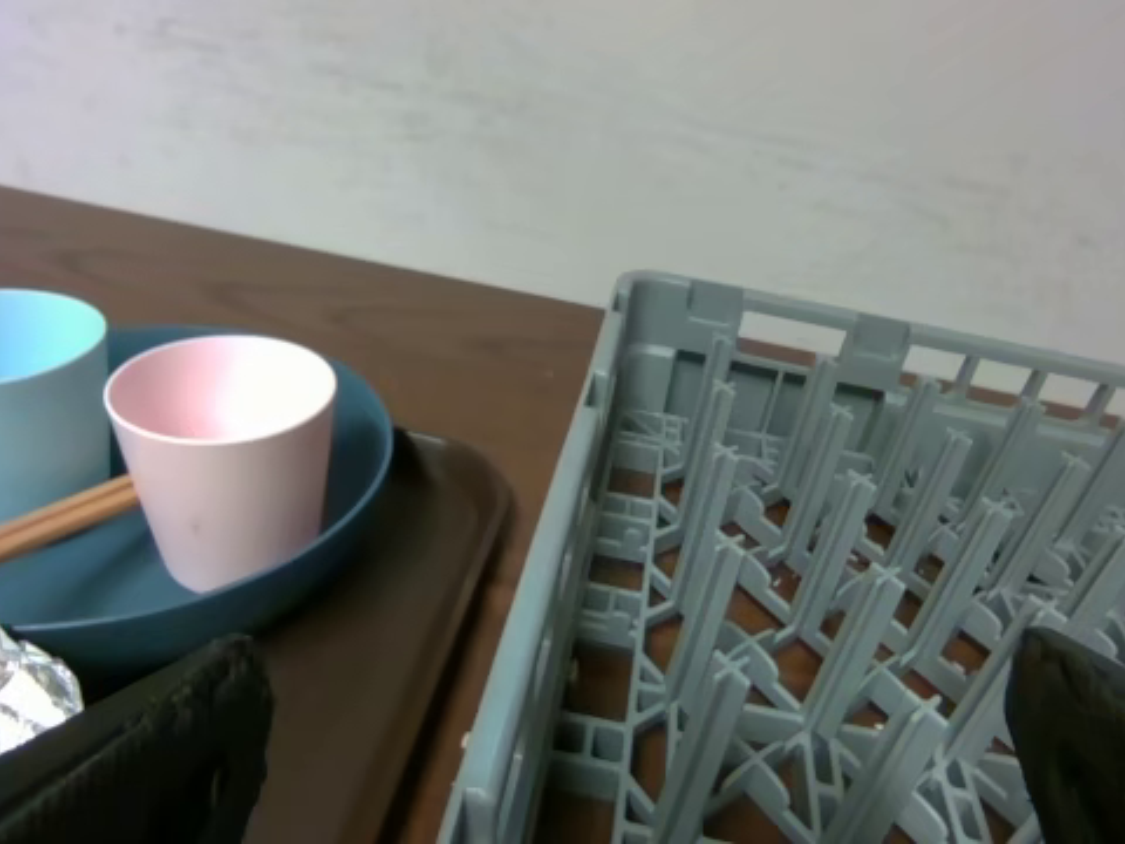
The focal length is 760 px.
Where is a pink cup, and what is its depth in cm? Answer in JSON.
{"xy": [219, 399], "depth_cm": 30.2}
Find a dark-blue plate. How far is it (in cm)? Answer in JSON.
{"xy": [90, 599], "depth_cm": 28.3}
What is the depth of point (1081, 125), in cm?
51.0
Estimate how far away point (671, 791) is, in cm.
22.5
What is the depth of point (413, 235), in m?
0.598
